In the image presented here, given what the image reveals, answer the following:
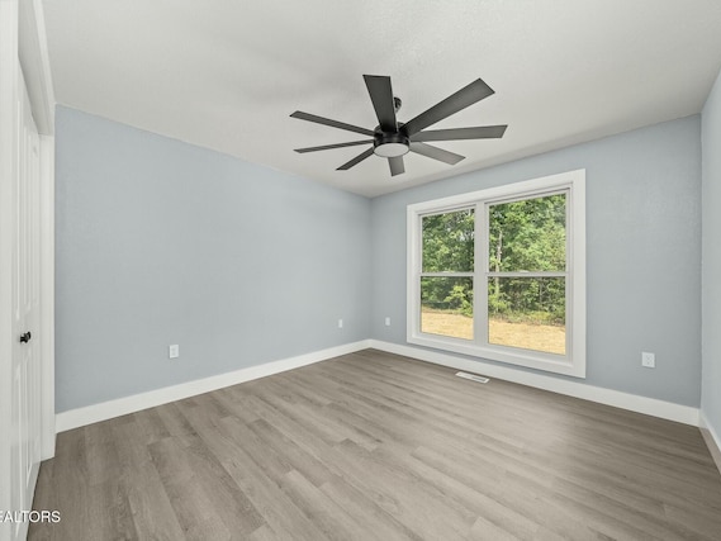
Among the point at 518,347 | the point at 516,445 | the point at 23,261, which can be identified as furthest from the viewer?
the point at 518,347

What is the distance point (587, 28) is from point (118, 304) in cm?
373

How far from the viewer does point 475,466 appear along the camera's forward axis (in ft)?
6.29

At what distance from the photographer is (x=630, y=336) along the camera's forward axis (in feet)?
9.14

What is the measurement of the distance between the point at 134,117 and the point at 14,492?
2566 mm

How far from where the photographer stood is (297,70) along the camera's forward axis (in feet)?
6.37

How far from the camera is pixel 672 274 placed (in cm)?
262

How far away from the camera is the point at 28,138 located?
1.60m

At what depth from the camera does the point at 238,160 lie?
3.31m

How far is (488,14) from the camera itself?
1.57m

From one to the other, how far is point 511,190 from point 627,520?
2901mm

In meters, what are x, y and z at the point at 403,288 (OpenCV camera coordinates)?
(0.63, 0.27, 4.57)

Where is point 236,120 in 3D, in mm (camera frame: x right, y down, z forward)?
(-1064, -1273, 2560)

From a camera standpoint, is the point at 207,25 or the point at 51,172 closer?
the point at 207,25

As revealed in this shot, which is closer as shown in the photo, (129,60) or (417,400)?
(129,60)

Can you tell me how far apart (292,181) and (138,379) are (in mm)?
2648

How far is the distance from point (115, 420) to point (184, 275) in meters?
1.30

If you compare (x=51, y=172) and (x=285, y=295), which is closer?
(x=51, y=172)

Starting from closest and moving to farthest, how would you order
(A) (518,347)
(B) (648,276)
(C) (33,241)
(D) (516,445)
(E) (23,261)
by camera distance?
1. (E) (23,261)
2. (C) (33,241)
3. (D) (516,445)
4. (B) (648,276)
5. (A) (518,347)

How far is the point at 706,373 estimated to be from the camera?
2.35 metres

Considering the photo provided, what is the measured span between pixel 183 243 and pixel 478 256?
333 cm

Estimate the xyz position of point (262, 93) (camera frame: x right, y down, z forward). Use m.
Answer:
(-0.71, -1.28, 2.17)

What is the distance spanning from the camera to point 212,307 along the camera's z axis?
3.11 meters
